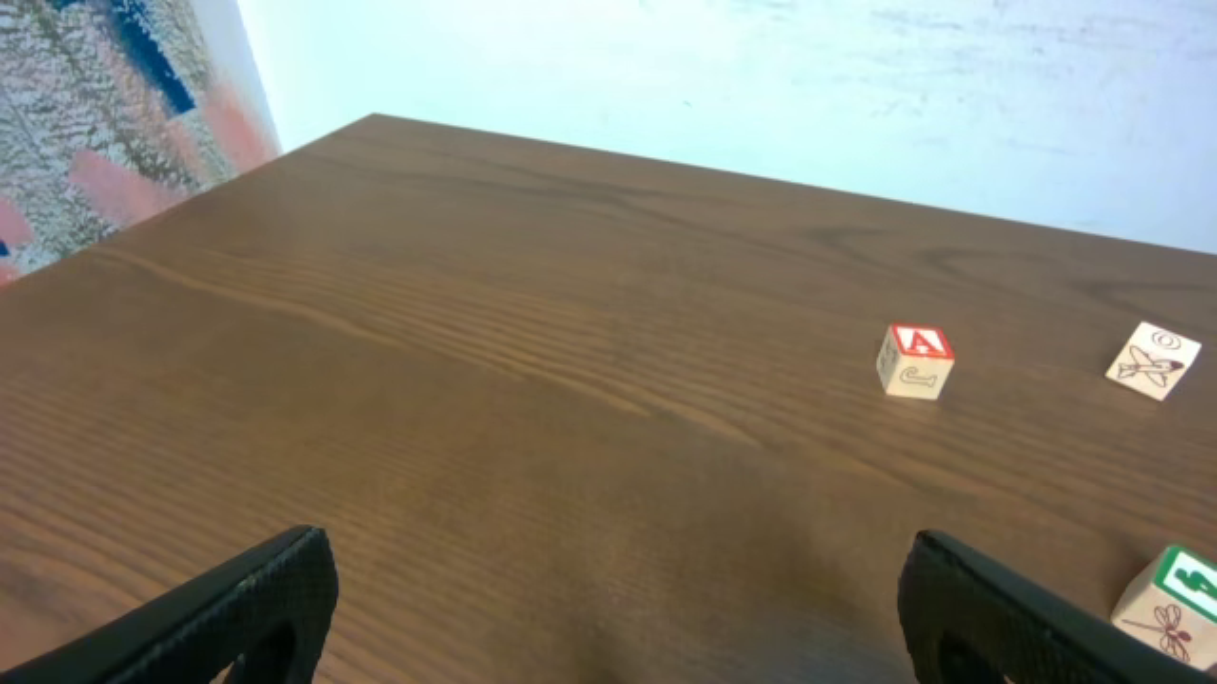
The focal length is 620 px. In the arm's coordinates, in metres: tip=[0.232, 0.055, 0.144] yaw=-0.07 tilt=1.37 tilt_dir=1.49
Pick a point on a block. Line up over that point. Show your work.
Block: at (1151, 363)
Where the gripper would land: below the picture
Gap right in the picture ≈ 0.316 m
Gap up in the picture ≈ 0.220 m
Picture right, in the arm's axes = (cos(yaw), sin(yaw)) = (cos(-0.07), sin(-0.07)) = (0.998, -0.070)
Picture up, in the arm's axes = (-sin(yaw), cos(yaw)) = (0.070, 0.998)
Move = gap right × picture right + gap up × picture up = 0.316 × (0.998, -0.070) + 0.220 × (0.070, 0.998) = (0.331, 0.197) m
Goal = tip + move = (0.232, 0.055) + (0.331, 0.197) = (0.563, 0.252) m
Distance to move = √(0.331² + 0.197²) = 0.385 m
Already lined up (within 0.02 m)? 0.385 ≥ 0.02, so no
